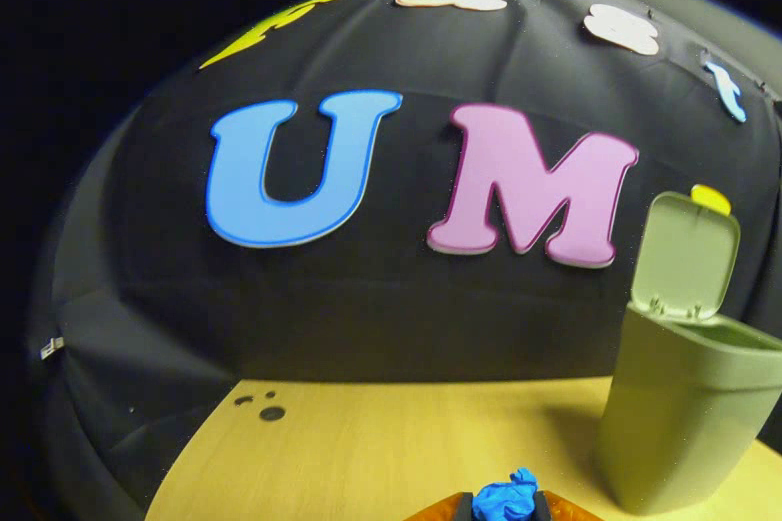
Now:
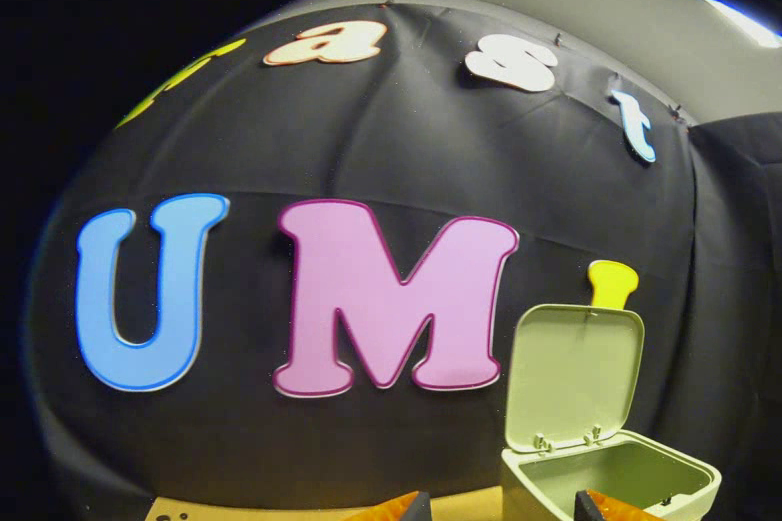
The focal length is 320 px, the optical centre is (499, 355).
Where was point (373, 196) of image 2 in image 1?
[525, 107]
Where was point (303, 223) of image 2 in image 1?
[471, 118]
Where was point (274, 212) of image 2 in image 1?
[447, 108]
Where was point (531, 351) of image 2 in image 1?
[657, 226]
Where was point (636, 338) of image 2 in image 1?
[733, 241]
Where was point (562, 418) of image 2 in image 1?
[673, 288]
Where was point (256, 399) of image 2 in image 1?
[400, 256]
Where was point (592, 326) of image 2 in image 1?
[702, 220]
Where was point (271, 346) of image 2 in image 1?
[425, 211]
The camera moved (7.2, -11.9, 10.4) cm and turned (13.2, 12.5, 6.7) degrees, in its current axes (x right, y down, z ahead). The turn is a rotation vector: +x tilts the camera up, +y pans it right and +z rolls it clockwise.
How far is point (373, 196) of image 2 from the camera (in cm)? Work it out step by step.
In image 1: (525, 107)
Lens distortion: too large to triangulate
Depth by eye ≈ 35.2 cm
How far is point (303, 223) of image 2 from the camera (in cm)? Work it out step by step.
In image 1: (471, 118)
Lens distortion: too large to triangulate
Depth by eye ≈ 31.8 cm
